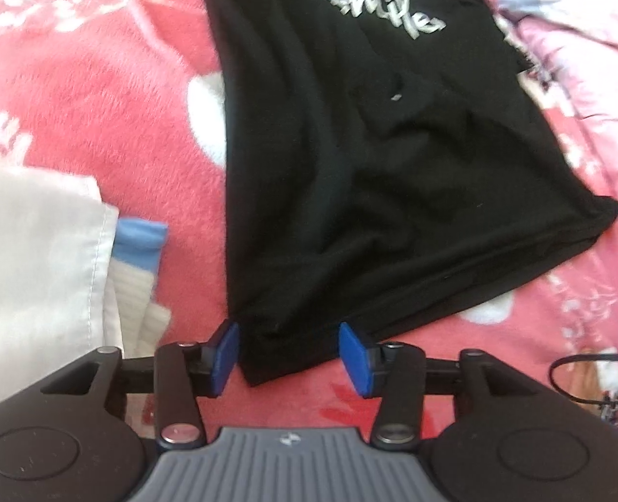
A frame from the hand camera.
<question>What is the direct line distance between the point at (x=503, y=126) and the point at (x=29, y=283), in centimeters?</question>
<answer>37.5 cm</answer>
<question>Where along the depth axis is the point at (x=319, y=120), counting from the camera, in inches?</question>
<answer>9.1 in</answer>
